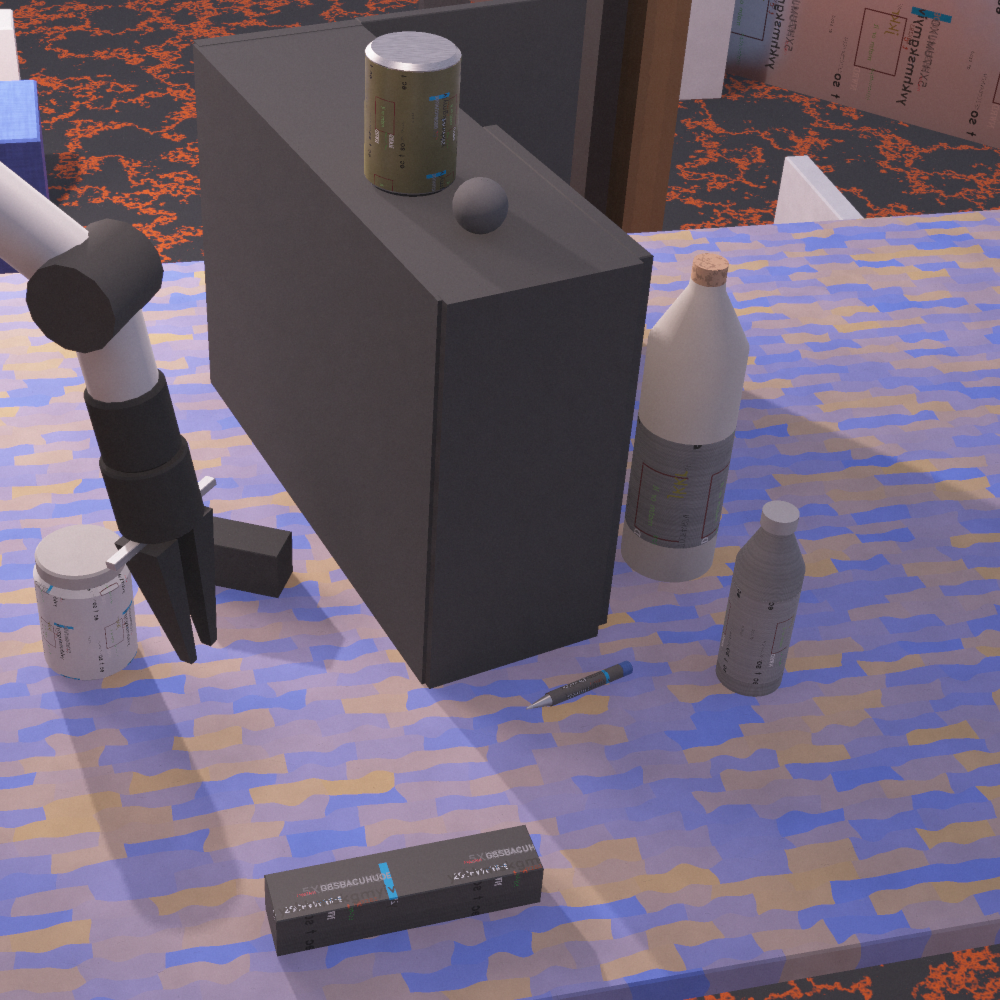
Input: Guess how far the ball at pixel (x=480, y=205) is from the lens.
Output: 1.24 metres
Input: Going by depth from the camera, is the box at pixel (x=402, y=889) the nearer one relative to the bottle at pixel (x=762, y=605)?
Output: yep
Input: Is the jar at pixel (x=84, y=603) more in the foreground than point (x=28, y=537)?
Output: yep
